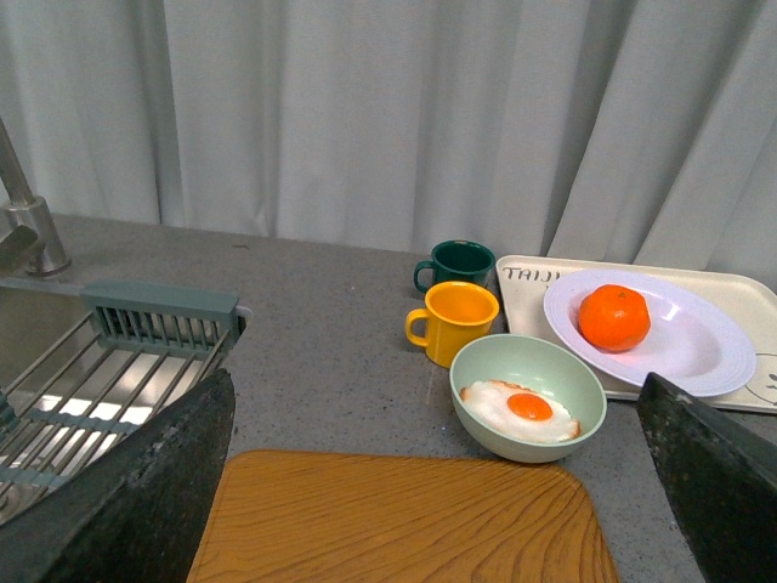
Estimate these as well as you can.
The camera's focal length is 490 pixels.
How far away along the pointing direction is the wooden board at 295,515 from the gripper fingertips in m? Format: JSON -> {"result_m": 0.147}
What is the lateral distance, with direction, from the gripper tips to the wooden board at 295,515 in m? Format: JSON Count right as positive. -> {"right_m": -0.077}
